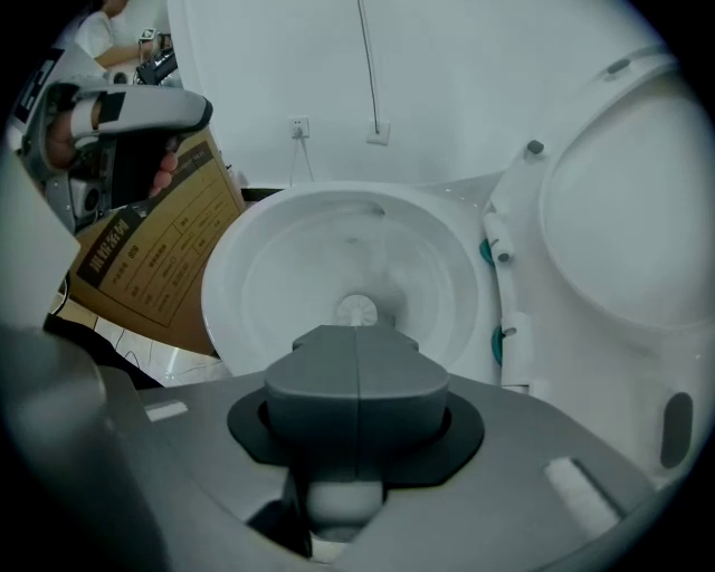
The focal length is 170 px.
In this picture, how far from the camera is the surface at (259, 153)?
A. 25 centimeters
B. 41 centimeters
C. 67 centimeters
D. 15 centimeters

C

In this picture, how far from the camera is the surface at (489, 146)?
A. 47 centimeters
B. 80 centimeters

A

In this picture, how far from the camera is the surface at (216, 337)?
A. 14 centimeters
B. 9 centimeters

A

In this picture, how far from the camera is the surface at (477, 307)?
A. 6 centimeters
B. 18 centimeters
C. 32 centimeters
D. 11 centimeters

B

In this picture, how far from the camera is the surface at (261, 159)?
A. 48 centimeters
B. 70 centimeters

B

